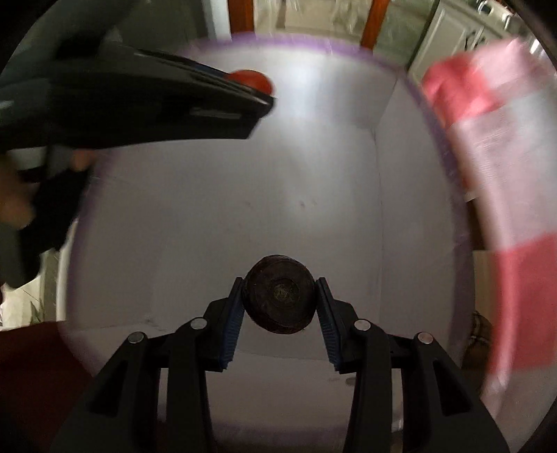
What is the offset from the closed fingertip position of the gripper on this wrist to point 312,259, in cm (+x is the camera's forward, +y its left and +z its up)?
(6.7, -2.9, 1.0)

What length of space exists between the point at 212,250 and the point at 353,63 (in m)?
0.226

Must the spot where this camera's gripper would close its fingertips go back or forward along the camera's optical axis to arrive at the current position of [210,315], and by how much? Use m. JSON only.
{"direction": "back", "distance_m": 0.045}

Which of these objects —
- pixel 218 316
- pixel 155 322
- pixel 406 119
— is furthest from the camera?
pixel 155 322

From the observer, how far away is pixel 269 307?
3.89 inches

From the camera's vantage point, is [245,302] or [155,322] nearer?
[245,302]

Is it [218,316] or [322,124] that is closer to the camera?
[218,316]

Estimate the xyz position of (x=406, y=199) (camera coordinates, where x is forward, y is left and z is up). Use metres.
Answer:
(0.163, -0.110, 0.028)

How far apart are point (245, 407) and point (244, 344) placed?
2.38 inches

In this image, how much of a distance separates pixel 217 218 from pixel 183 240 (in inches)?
1.62

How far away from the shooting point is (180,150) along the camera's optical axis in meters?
0.227

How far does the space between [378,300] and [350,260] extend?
0.049 metres

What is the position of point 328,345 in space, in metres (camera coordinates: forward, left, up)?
(0.080, -0.020, -0.048)

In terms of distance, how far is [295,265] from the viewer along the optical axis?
108 mm

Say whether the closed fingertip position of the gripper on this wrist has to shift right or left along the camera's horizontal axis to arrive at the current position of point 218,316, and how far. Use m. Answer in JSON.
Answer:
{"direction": "left", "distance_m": 0.027}

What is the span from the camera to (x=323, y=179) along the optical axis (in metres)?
0.221

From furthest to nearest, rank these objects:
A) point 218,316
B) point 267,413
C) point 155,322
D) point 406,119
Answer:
point 155,322 > point 406,119 > point 267,413 > point 218,316

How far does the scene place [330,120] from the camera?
223 mm

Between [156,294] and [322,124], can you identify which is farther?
[322,124]

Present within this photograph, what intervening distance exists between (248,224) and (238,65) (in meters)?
0.163

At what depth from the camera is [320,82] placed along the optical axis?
177 millimetres

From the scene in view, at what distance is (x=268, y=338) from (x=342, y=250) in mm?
107

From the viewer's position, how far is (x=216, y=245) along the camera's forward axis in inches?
7.83

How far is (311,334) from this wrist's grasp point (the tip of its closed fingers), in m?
0.078

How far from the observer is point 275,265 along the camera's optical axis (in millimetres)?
106

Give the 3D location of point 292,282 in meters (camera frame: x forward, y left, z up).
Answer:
(0.105, -0.006, -0.025)

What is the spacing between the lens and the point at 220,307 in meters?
0.090
